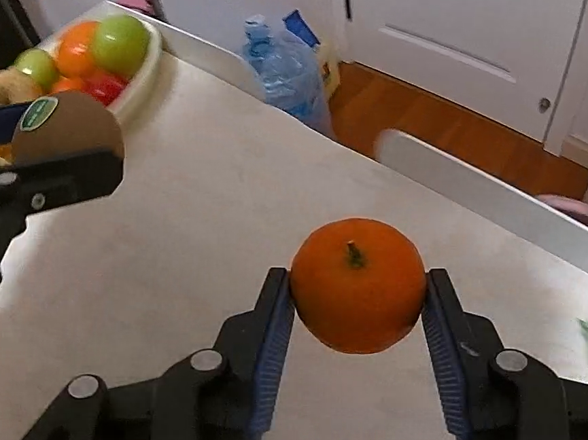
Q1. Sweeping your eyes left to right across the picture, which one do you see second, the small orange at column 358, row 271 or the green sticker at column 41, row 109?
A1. The small orange.

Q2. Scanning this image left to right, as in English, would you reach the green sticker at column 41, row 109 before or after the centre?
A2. Before.

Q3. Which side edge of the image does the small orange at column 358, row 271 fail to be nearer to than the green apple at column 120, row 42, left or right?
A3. Left.

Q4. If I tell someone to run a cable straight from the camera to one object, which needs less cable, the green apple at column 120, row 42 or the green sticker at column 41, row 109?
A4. The green sticker.

